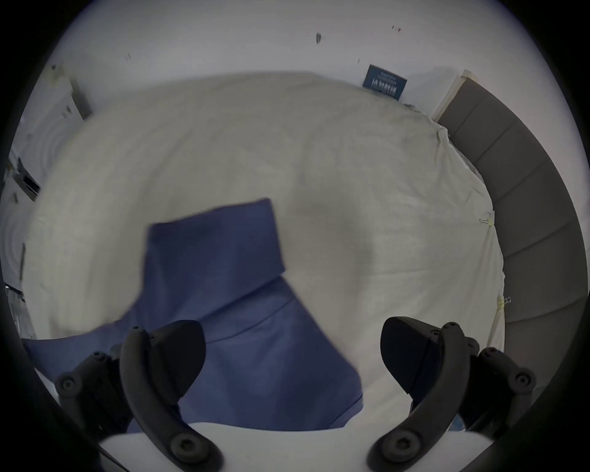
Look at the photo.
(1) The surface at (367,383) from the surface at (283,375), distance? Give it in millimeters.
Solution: 104 millimeters
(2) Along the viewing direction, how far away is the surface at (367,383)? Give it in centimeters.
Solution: 14.9 centimeters
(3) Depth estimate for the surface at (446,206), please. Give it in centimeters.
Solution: 25.7 centimeters
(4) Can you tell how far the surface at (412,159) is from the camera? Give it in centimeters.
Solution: 29.9 centimeters
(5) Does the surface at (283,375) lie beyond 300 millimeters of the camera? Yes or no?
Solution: no
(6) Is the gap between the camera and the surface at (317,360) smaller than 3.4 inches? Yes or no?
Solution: no
